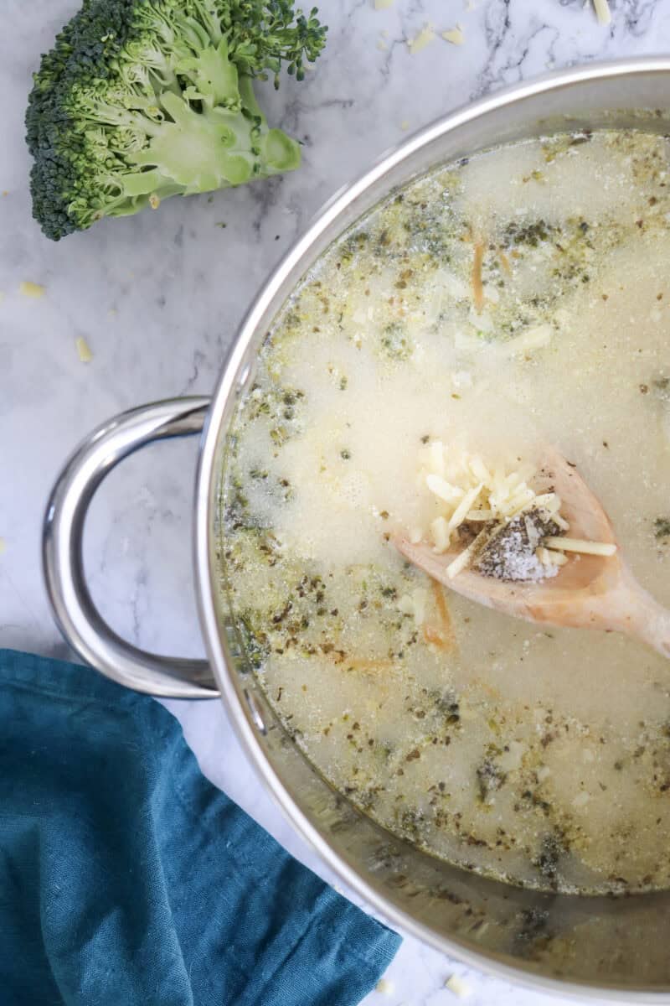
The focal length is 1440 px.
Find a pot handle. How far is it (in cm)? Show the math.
Location: (69, 550)
Opposite edges: (109, 421), (115, 680)
Span in pixels = √((115 - 109)² + (680 - 421)²) = 259 px
Physical span ≈ 7.6 cm
Distance from the camera = focal length · physical span / span in pixels = 1440 · 7.6 / 259 = 42.3 cm
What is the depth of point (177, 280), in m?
0.496
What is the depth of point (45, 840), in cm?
48.3
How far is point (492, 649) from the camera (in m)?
0.476
